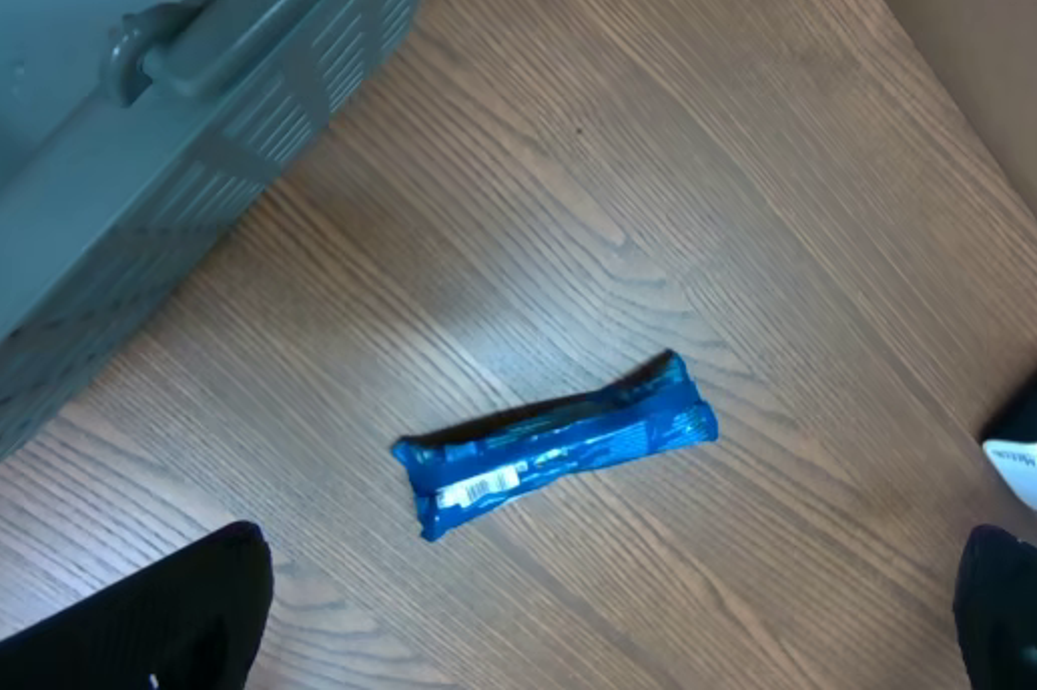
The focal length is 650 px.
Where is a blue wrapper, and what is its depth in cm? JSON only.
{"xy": [488, 460], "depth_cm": 37.7}
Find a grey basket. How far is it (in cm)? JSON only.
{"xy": [87, 235], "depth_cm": 16.1}
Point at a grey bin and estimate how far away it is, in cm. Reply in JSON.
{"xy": [109, 185], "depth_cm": 16.2}
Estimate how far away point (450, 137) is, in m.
0.386
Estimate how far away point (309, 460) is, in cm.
38.2
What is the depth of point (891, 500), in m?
0.500
